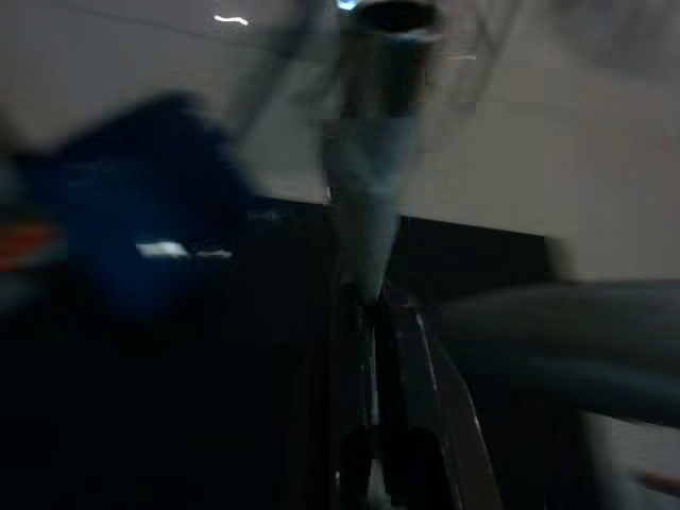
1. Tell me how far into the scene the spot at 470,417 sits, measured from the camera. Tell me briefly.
6.7 cm or so.
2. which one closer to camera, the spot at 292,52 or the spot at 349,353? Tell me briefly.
The spot at 349,353, it seems.
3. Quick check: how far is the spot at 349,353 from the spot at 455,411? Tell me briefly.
Close to 2.0 cm.
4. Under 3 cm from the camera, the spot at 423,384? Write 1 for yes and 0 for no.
0
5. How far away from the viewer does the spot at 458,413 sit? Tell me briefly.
6.6 cm from the camera.
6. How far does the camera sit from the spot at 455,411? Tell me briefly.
About 6.6 cm from the camera.
